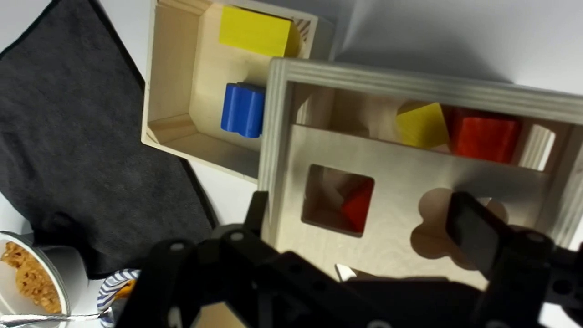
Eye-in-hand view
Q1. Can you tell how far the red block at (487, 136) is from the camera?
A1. around 7.9 in

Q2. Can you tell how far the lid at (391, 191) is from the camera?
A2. around 6.9 in

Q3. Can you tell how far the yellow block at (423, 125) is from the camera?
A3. around 9.4 in

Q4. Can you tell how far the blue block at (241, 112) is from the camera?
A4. around 11.3 in

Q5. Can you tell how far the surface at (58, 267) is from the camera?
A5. around 15.7 in

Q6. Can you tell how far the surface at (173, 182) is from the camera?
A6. around 14.7 in

